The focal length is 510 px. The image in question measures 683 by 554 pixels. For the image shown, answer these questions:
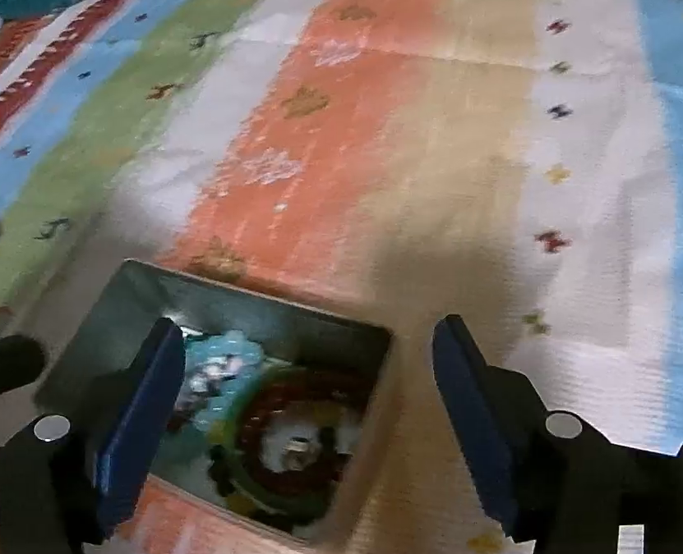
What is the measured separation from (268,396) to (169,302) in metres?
0.072

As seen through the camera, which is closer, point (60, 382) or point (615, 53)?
point (60, 382)

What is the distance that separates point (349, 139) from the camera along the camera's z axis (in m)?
0.345

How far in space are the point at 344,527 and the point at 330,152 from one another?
242mm

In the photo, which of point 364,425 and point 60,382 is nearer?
point 364,425

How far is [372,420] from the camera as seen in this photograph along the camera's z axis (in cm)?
18.4

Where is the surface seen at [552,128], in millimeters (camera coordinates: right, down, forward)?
(149, -100, 321)

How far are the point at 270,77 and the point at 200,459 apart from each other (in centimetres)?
30.5

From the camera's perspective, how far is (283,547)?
8.31 inches

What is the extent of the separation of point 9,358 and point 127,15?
0.556 m

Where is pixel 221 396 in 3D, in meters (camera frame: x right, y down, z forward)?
(-0.060, 0.061, 0.247)

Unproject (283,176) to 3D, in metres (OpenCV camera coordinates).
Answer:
(-0.039, -0.067, 0.334)

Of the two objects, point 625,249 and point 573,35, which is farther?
point 573,35

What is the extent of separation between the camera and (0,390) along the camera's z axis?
115 millimetres

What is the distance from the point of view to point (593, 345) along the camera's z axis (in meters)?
0.235

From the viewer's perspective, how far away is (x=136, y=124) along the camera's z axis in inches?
15.44

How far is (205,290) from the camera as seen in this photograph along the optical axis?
0.751 feet

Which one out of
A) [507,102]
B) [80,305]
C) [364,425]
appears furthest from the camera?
[507,102]

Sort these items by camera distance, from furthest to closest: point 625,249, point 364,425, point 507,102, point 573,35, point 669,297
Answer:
point 573,35 → point 507,102 → point 625,249 → point 669,297 → point 364,425

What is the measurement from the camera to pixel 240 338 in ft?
0.839

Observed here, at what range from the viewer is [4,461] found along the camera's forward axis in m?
0.066

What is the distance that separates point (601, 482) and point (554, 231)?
0.237 m

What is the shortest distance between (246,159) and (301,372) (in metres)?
0.171
